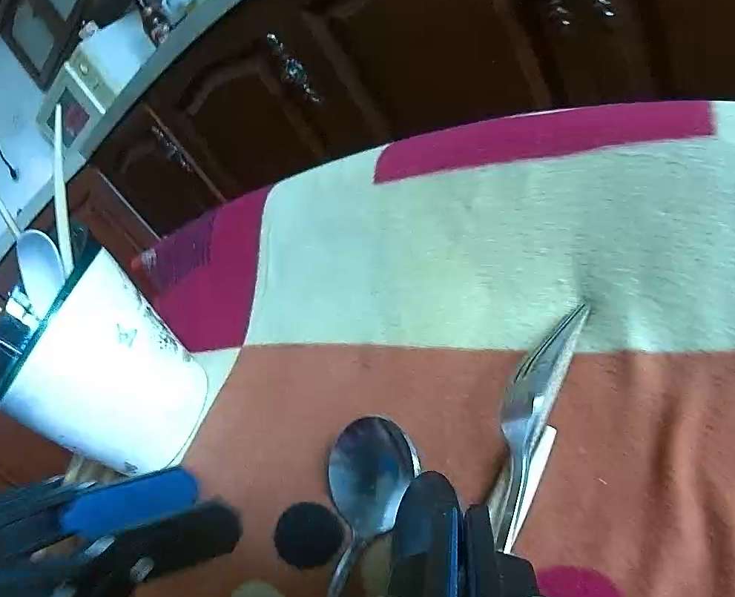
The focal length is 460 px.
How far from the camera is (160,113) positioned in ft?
2.820

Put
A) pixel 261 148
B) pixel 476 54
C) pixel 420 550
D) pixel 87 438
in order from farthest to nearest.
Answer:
pixel 261 148
pixel 476 54
pixel 87 438
pixel 420 550

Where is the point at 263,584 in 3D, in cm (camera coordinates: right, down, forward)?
(-4.7, 11.1, 15.5)

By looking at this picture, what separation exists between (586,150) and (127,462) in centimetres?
29.1

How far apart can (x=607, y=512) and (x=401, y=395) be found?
9.6 centimetres

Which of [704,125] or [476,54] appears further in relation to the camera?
[476,54]

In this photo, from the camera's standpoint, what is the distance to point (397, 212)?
8.75 inches

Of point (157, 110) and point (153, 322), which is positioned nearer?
point (153, 322)

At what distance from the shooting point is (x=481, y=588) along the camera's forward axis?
0.237 ft

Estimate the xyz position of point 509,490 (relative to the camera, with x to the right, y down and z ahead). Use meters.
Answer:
(0.043, 0.059, 0.127)

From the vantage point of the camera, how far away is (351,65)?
0.631 metres

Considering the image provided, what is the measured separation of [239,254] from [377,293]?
0.130 meters

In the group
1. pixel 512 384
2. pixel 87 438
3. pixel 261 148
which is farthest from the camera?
pixel 261 148

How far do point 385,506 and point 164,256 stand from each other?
1.175ft

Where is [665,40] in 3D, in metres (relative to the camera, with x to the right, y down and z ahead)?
(0.314, -0.330, 0.391)

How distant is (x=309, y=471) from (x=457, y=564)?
0.107 metres

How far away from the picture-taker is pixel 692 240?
0.436 feet

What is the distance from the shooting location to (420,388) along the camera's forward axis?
7.14 inches

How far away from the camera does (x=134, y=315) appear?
24.0cm

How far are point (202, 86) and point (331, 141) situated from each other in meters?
0.285

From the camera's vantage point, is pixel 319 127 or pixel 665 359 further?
pixel 319 127

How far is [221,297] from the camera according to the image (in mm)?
317

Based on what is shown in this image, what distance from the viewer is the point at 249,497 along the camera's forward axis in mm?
193
